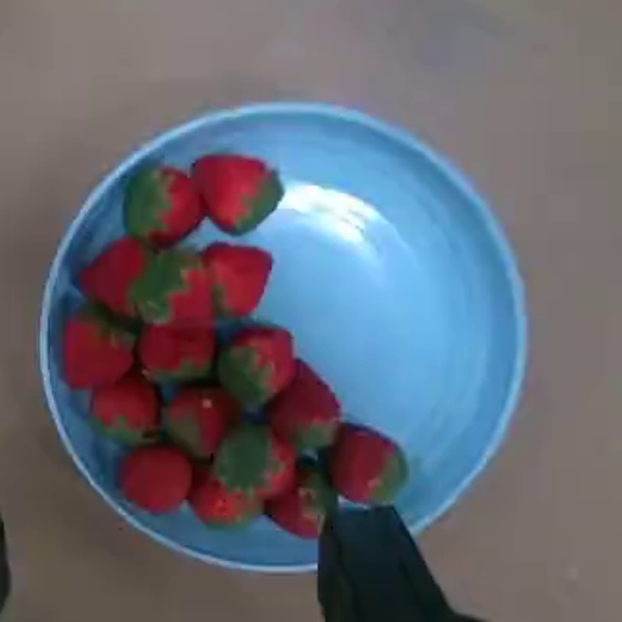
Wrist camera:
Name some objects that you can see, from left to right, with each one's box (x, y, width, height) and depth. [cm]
1. blue bowl: [38, 103, 488, 469], 32.0 cm
2. red strawberry: [63, 304, 73, 85], 29.5 cm
3. red strawberry: [77, 237, 74, 79], 29.3 cm
4. red strawberry: [90, 371, 69, 75], 30.3 cm
5. red strawberry: [117, 446, 76, 69], 30.8 cm
6. red strawberry: [124, 163, 81, 84], 28.0 cm
7. red strawberry: [130, 247, 84, 78], 26.5 cm
8. red strawberry: [138, 325, 78, 56], 29.5 cm
9. red strawberry: [163, 387, 76, 72], 30.1 cm
10. red strawberry: [189, 467, 73, 61], 30.8 cm
11. red strawberry: [191, 153, 92, 80], 28.4 cm
12. red strawberry: [201, 243, 73, 75], 29.1 cm
13. red strawberry: [212, 425, 83, 75], 28.9 cm
14. red strawberry: [216, 325, 79, 85], 29.2 cm
15. red strawberry: [266, 360, 75, 92], 30.2 cm
16. red strawberry: [266, 461, 71, 77], 31.0 cm
17. red strawberry: [329, 425, 79, 78], 31.0 cm

